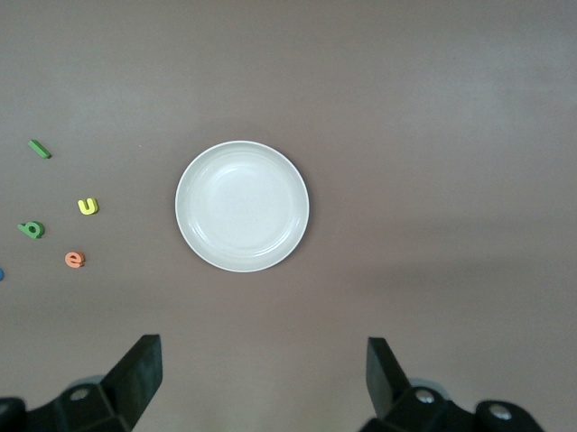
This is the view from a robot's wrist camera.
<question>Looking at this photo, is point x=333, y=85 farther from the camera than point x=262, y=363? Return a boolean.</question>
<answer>false</answer>
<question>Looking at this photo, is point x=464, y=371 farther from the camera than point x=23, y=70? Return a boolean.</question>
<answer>true</answer>
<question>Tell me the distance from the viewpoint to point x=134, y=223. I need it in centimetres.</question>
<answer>55.0cm</answer>
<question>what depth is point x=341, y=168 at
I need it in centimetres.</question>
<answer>53.3cm</answer>
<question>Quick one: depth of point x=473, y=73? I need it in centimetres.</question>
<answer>50.7cm</answer>
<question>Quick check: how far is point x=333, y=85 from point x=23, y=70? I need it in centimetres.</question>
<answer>45.2cm</answer>
